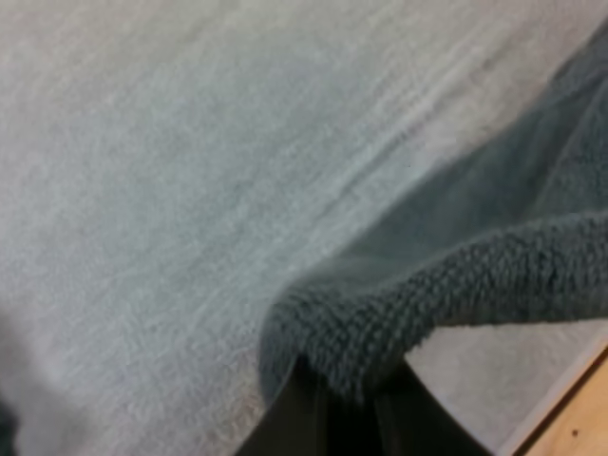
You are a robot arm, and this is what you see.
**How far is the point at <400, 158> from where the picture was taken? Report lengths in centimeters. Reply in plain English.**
44.7 cm, roughly.

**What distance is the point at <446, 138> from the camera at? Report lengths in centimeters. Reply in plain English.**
The point at <446, 138> sits about 45.0 cm away.

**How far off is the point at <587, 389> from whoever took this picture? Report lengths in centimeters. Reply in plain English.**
Roughly 39.5 cm.

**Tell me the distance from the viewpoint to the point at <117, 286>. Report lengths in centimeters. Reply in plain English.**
I'd estimate 42.5 cm.

